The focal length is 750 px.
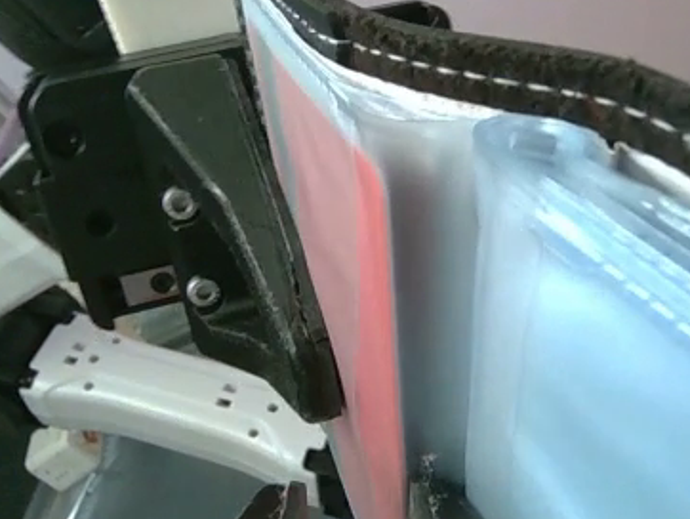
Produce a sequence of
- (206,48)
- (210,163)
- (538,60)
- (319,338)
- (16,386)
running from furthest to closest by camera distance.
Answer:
(16,386) > (206,48) > (210,163) > (319,338) > (538,60)

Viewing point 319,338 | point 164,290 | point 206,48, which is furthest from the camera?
point 164,290

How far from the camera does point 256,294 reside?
0.116m

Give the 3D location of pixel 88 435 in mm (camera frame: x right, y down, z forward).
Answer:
(-286, 196, 838)

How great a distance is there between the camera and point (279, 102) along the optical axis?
10.6cm

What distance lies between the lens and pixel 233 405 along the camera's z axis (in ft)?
1.442

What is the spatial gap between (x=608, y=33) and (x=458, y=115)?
572 mm

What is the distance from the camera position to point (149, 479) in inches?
29.72

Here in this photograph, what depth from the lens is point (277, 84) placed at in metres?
0.103

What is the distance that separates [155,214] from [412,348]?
0.336ft

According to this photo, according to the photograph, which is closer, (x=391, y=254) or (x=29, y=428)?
(x=391, y=254)

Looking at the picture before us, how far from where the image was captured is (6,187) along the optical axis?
30.4cm

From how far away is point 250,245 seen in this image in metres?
0.116

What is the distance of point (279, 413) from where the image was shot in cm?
43.5

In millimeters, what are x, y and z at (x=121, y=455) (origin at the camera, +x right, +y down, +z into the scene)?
(-243, 212, 816)

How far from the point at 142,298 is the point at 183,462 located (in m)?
0.599

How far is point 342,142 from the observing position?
0.082 metres

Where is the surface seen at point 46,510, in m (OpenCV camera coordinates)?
(-0.327, 0.275, 0.823)

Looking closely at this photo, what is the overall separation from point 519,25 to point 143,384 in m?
0.389

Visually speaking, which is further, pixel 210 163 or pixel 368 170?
pixel 210 163

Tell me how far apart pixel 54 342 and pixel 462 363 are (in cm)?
43.2

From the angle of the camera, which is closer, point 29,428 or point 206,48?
point 206,48

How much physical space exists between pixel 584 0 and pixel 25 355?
18.52 inches
